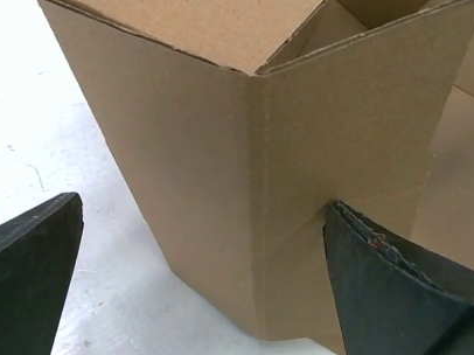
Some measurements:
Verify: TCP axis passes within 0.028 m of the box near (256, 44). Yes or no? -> No.
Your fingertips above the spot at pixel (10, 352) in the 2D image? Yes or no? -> Yes.
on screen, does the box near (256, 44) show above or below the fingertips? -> Above.
